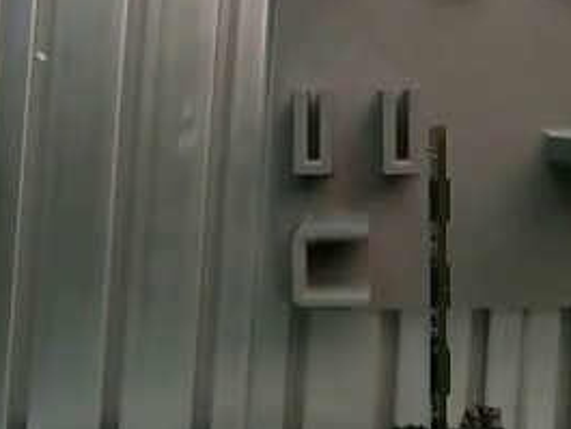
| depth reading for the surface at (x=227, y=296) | 38.0 cm |
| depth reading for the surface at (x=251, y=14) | 36.6 cm |
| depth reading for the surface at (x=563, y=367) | 37.5 cm |
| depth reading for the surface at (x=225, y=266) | 37.9 cm |
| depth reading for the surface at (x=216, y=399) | 38.4 cm |
